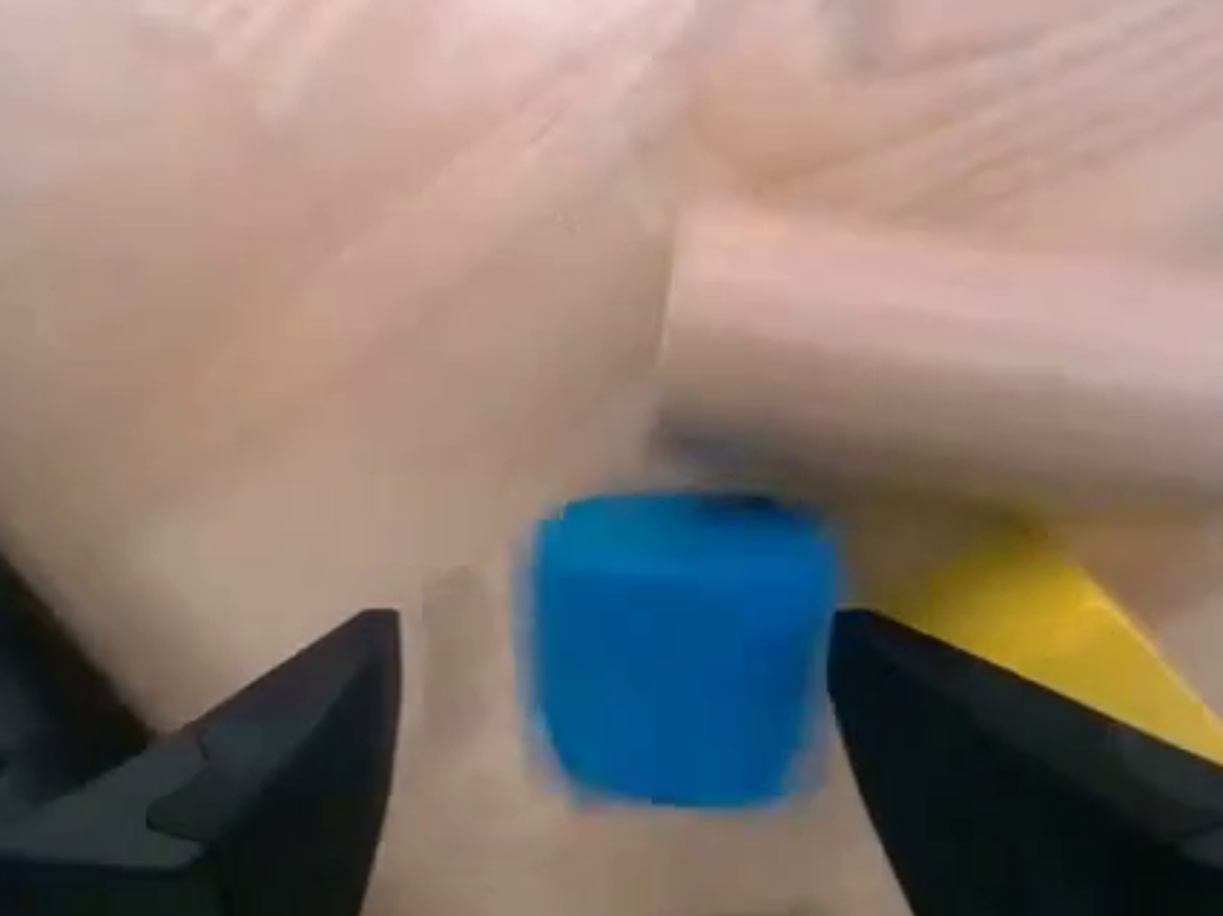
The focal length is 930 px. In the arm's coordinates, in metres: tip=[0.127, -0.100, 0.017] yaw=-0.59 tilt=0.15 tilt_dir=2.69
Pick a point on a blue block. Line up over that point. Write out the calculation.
Blue block: pixel (681, 650)
Spot straight below the gripper: (607, 656)
Error right in the image ≈ 0.009 m
Error up in the image ≈ 0.003 m
Image right, in the arm's axes = (cos(yaw), sin(yaw)) = (cos(-0.59), sin(-0.59)) = (0.831, -0.556)
Image up, in the arm's axes = (-sin(yaw), cos(yaw)) = (0.556, 0.831)
Move = error right × image right + error up × image up = 0.009 × (0.831, -0.556) + 0.003 × (0.556, 0.831) = (0.009, -0.003) m
New position = tip + move = (0.127, -0.100) + (0.009, -0.003) = (0.136, -0.103) m
Length of the move = √(0.009² + (-0.003)²) = 0.009 m
Lined up to begin with (within 0.02 m)? 0.009 < 0.02, so yes
